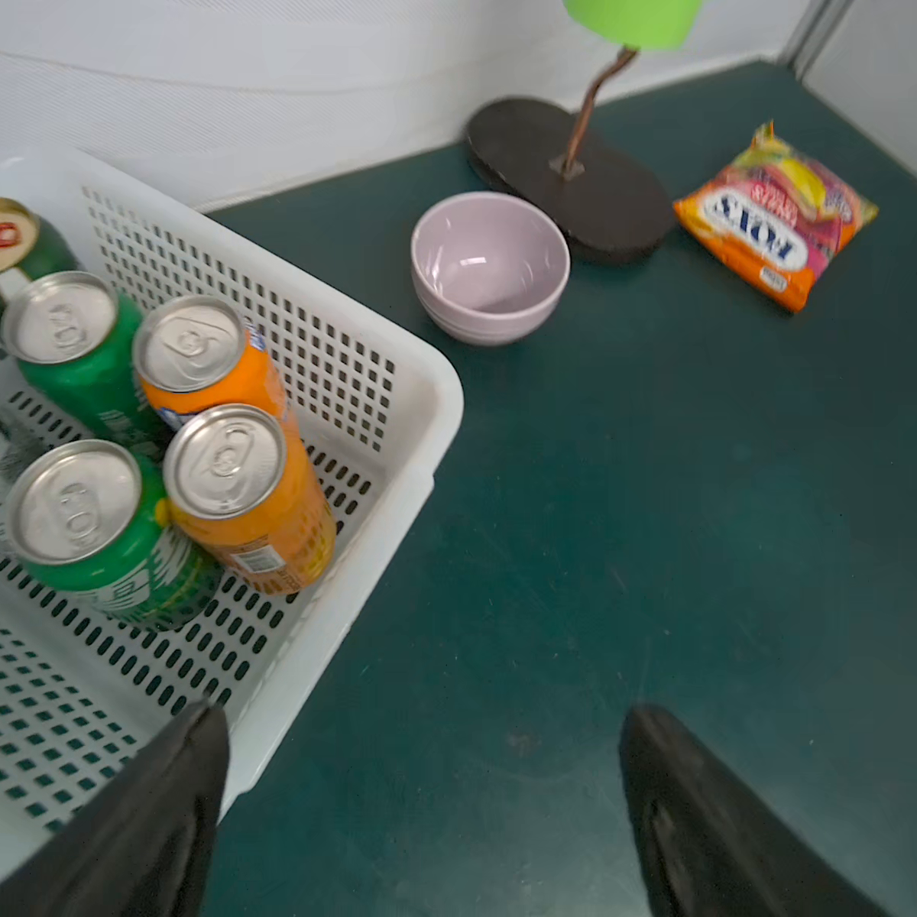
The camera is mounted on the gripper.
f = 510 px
<question>fingertip offset to the bowl at pixel (491, 256) in gripper frame (meters)? Roughly is fine. Tell me briefly.</question>
<answer>About 0.05 m right, 0.03 m up and 0.35 m forward.</answer>
<question>how far left or right do the fingers have to go to be in line with the orange can at pixel (201, 361)
Answer in meters. Roughly is fine. Tell me briefly.</question>
<answer>About 0.11 m left.</answer>
<question>What vertical jog, in the gripper frame, puts the fingertips in line with the orange can at pixel (201, 361) (meters)? Roughly is fine. Tell me briefly.</question>
<answer>Should be 0.01 m up.</answer>
<question>What's the remaining forward stroke to the orange can at pixel (201, 361) (meters)? Roughly is fine. Tell me briefly.</question>
<answer>0.17 m in the pointing direction.</answer>
